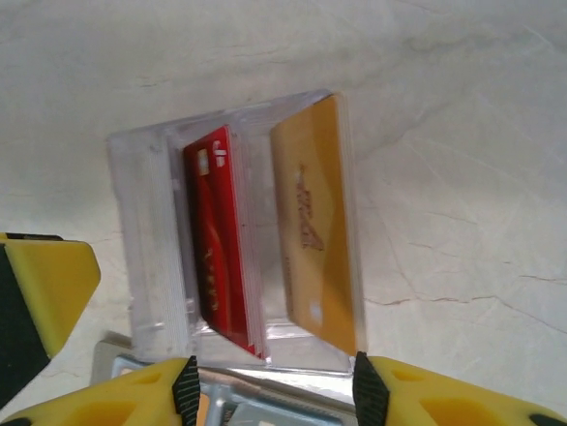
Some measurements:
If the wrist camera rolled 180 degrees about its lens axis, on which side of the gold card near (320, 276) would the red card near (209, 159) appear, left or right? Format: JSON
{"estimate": "right"}

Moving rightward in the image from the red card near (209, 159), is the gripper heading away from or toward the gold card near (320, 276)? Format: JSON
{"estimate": "toward"}

